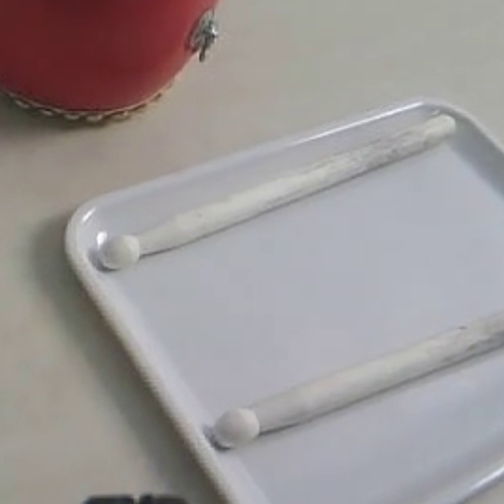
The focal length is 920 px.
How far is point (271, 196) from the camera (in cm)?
45.6
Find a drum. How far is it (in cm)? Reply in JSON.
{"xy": [78, 10], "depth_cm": 40.3}
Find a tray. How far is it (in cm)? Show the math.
Position in the image: (442, 237)
Edge pixels: (279, 141), (488, 485)
Size in the image = sqrt((488 - 279)^2 + (485 - 141)^2) = 403 px
Real size ≈ 20.0 cm
Depth = focal length * real size / size in the image = 920 * 20.0 / 403 = 45.7 cm
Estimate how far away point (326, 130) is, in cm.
49.5
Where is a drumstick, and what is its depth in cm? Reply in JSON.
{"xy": [341, 388], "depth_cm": 40.2}
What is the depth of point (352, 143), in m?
0.496
